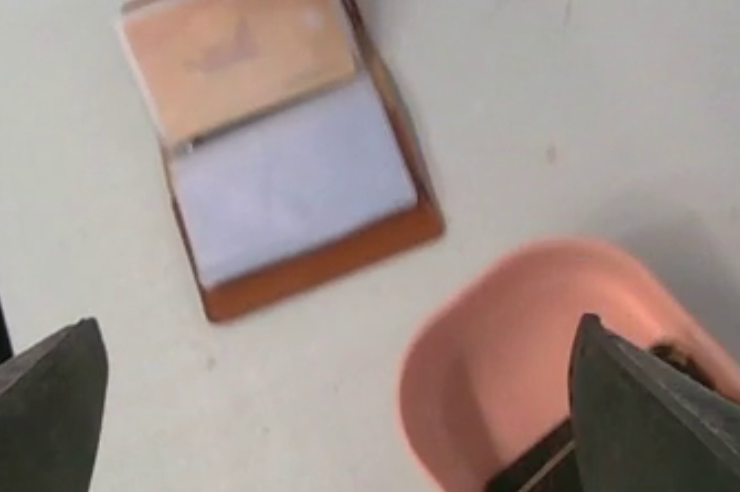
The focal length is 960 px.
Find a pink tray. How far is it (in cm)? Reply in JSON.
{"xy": [489, 354], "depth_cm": 35.7}
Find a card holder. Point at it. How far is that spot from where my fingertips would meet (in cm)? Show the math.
Where the fingertips would meet: at (333, 346), depth ≈ 14.9 cm
Card holder: at (228, 115), depth ≈ 40.1 cm
Forward = object depth − fingertip depth = 40.1 − 14.9 = 25.2 cm
Right of the fingertips ≈ -4.7 cm
Down from the fingertips ≈ -6.9 cm
Distance = √(forward² + right² + down²) = √(25.2² + (-4.7)² + (-6.9)²) = 26.5 cm
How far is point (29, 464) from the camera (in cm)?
11.1
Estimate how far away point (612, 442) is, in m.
0.124
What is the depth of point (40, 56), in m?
0.451
